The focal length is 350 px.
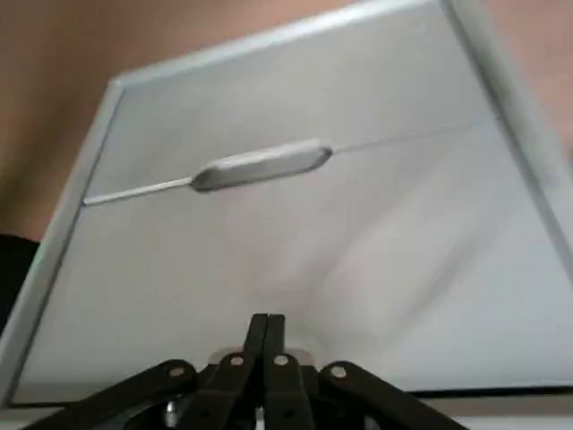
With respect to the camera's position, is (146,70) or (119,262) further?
(146,70)

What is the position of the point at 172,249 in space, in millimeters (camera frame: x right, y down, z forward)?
(-76, 19, 228)

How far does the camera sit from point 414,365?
15.0cm

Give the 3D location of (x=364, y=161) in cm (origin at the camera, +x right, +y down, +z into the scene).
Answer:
(4.8, -3.6, 21.7)

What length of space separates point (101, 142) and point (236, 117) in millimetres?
138

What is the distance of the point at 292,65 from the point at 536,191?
209 millimetres

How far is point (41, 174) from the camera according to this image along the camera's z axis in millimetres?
505

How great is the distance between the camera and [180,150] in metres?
0.281

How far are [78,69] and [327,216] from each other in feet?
1.073

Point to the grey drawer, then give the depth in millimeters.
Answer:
(295,261), 195 millimeters

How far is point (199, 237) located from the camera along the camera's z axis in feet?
0.742

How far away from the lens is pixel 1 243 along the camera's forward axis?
0.671 meters

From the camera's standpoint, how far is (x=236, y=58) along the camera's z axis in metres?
0.328

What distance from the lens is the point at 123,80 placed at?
36.1 centimetres

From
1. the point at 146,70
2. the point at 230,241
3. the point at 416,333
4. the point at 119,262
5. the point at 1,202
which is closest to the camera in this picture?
the point at 416,333

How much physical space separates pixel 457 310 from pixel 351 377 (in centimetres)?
8.2

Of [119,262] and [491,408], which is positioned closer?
[491,408]

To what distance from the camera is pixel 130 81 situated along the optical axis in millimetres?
360
